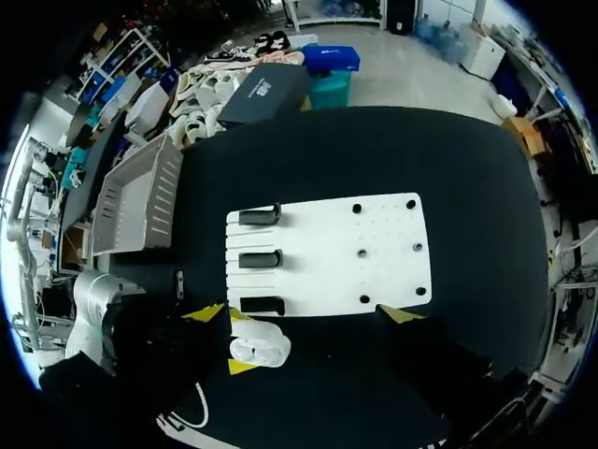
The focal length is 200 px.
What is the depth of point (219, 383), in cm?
26.3
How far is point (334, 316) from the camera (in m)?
0.251
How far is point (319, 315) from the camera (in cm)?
25.0
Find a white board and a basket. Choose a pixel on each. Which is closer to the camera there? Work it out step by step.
White board: pixel (322, 280), depth ≈ 25.7 cm
Basket: pixel (135, 201), depth ≈ 38.8 cm
Depths: 25.7 < 38.8
Closer to the camera: white board
